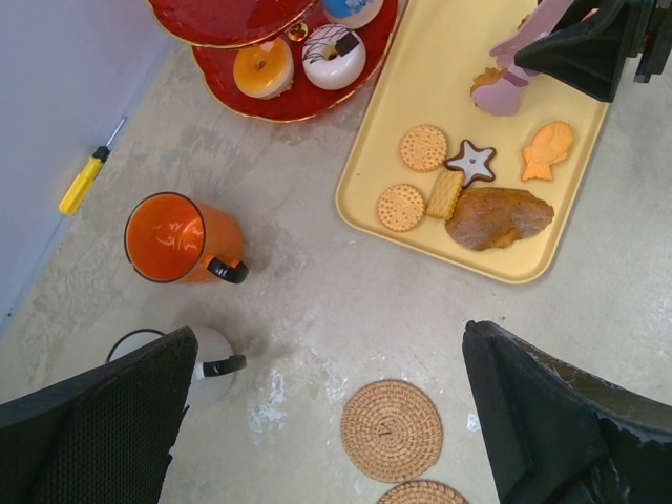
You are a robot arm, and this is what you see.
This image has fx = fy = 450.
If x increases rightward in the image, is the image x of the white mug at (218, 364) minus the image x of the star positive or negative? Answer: negative
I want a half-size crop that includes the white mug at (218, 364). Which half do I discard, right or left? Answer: right
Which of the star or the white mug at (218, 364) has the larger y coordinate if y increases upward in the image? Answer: the star
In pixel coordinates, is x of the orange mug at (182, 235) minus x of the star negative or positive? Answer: negative
